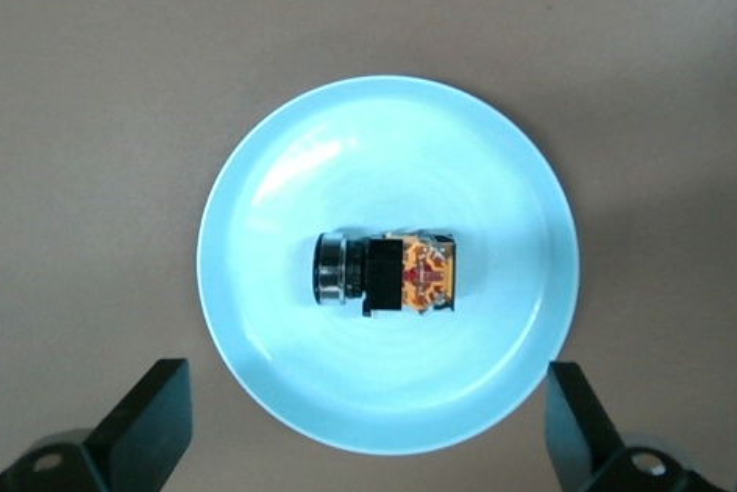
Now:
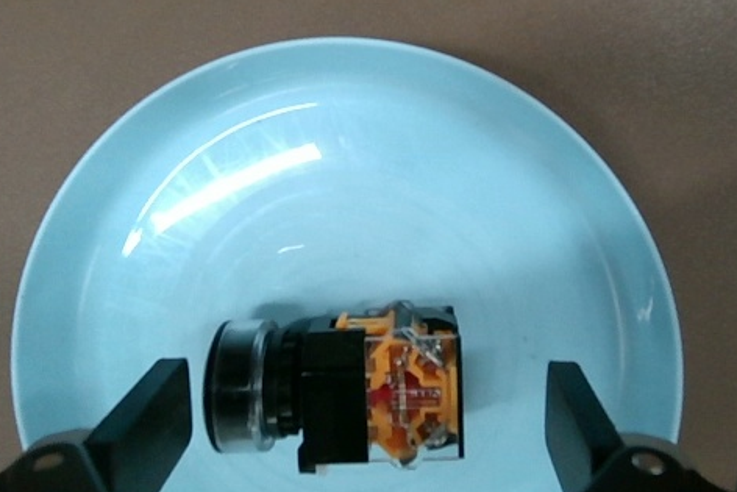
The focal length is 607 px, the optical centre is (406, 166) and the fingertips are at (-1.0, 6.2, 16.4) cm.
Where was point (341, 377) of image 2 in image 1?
[389, 263]
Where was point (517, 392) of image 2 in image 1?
[486, 288]
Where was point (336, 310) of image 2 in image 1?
[385, 231]
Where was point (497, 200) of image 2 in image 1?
[481, 174]
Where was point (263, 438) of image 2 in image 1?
[344, 296]
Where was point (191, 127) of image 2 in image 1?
[302, 123]
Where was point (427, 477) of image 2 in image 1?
[433, 319]
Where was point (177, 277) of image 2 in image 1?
[290, 208]
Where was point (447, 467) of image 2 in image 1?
[444, 315]
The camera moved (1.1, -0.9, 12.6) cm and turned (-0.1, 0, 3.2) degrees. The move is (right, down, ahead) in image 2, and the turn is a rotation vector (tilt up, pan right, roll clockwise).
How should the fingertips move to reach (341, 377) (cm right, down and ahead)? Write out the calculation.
Match in image 1: (389, 263)
Lens distortion: small
Corrected for the turn = (389, 263) rotated by (0.1, 0, -3.2) degrees = (394, 263)
Disparity in y = 263 - 377 = -114 px
Pixels from centre = 263 - 166 = 97 px
Depth = (focal length * move down - pixels from centre * move ahead) / disparity = (607 * (-0.9) - 97 * 12.6) / (-114) = (-546.3 - 1222.2) / (-114) = -1768.5 / (-114) = 15.5 cm
Right of the camera = (x - centre x) * depth / focal length = (341 - 406) * 15.5 / 607 = -1.7 cm
Down from the camera = (y - centre y) * depth / focal length = (377 - 166) * 15.5 / 607 = 5.4 cm
From the fingertips = (right, down, depth) - fingertips = (-1.7, 5.4, 15.5) - (-1.0, 6.2, 16.4) = (-0.7, -0.8, -0.9) cm
Between the fingers? yes
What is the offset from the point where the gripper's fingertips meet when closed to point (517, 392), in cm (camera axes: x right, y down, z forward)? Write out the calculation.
Match in image 1: (486, 288)
Lens distortion: small
Corrected for the turn = (486, 288) rotated by (0.1, 0, -3.2) degrees = (493, 282)
Disparity in y = 282 - 392 = -110 px
Pixels from centre = 282 - 166 = 116 px
Depth = (focal length * move down - pixels from centre * move ahead) / disparity = (607 * (-0.9) - 116 * 12.6) / (-110) = (-546.3 - 1461.6) / (-110) = -2007.9 / (-110) = 18.3 cm
Right of the camera = (x - centre x) * depth / focal length = (517 - 406) * 18.3 / 607 = 3.3 cm
Down from the camera = (y - centre y) * depth / focal length = (392 - 166) * 18.3 / 607 = 6.8 cm
From the fingertips = (right, down, depth) - fingertips = (3.3, 6.8, 18.3) - (-1.0, 6.2, 16.4) = (4.3, 0.6, 1.9) cm
Between the fingers? no
